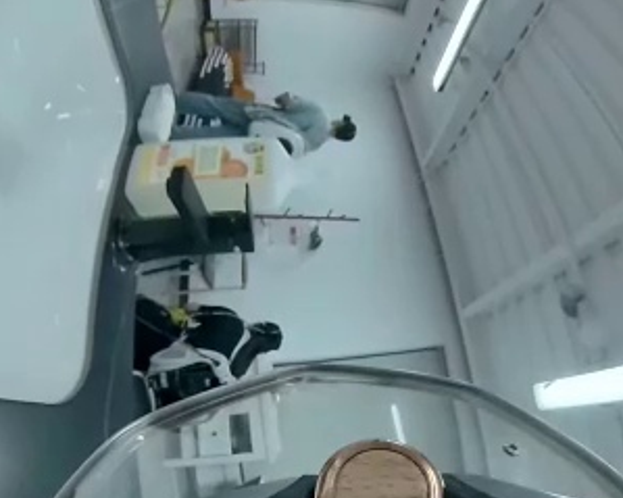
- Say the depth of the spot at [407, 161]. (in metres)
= 3.95
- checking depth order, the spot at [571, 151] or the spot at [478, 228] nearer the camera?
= spot at [571, 151]
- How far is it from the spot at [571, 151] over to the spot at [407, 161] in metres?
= 2.25
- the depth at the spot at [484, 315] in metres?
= 2.79
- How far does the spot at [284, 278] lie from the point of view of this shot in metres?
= 3.03
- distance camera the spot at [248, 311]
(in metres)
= 2.85
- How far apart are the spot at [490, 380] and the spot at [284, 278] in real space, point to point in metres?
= 2.28
